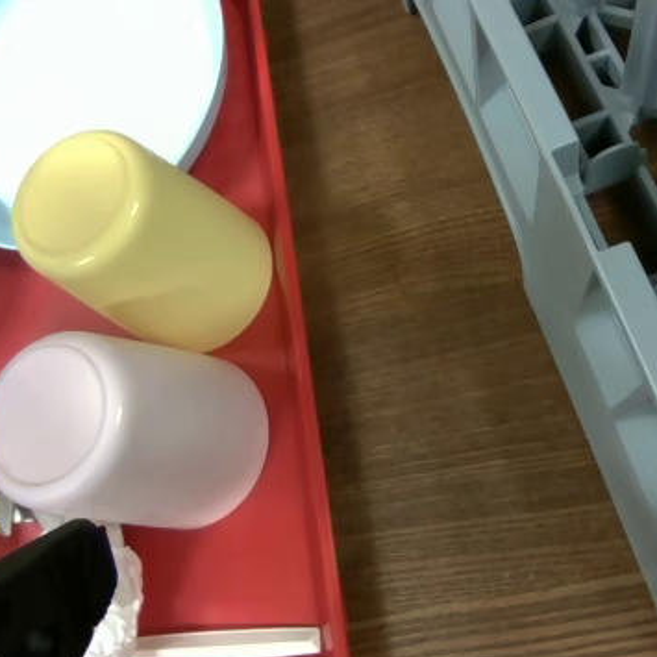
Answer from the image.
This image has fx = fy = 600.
(1) Which way does the yellow cup at 128,232 have to go in the picture to reach the white cup at 124,419? Up or down?
Solution: down
(2) Is the white cup at 124,419 located right of the jaws in this frame? Reply YES or NO.
Solution: NO.
(3) With the red tray at 245,572 as the reference, is the yellow cup at 128,232 to its left or right in the image?
Solution: left
(4) For the gripper to move toward the red tray at 245,572, is the correct image-space direction up or down?
Solution: down
(5) Is the gripper's fingertip position short of the yellow cup at 128,232 after moving 9.1 inches forward? Reply YES or NO.
Solution: NO.
